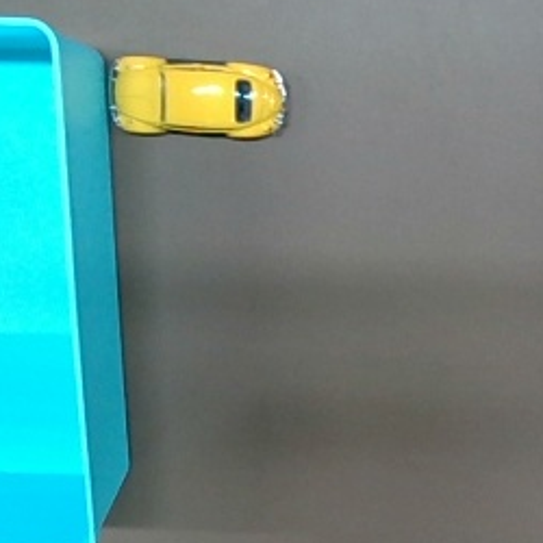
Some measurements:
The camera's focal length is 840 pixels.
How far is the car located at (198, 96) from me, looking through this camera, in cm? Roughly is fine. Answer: 52cm.
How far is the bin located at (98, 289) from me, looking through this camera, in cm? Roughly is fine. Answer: 53cm.
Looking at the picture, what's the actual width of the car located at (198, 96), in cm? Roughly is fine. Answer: 4cm.
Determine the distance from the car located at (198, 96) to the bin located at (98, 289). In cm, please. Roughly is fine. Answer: 14cm.
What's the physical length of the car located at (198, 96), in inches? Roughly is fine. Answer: 4in.
